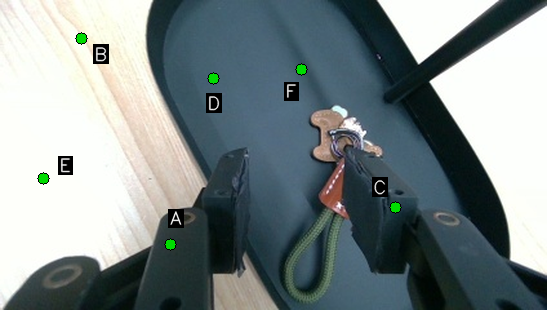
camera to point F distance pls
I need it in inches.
8.2 inches.
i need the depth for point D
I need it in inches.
8.0 inches.
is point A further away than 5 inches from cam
No.
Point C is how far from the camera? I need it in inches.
2.8 inches.
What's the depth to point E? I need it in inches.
7.4 inches.
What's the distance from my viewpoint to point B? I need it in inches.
8.0 inches.
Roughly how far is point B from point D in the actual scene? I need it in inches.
4.0 inches.
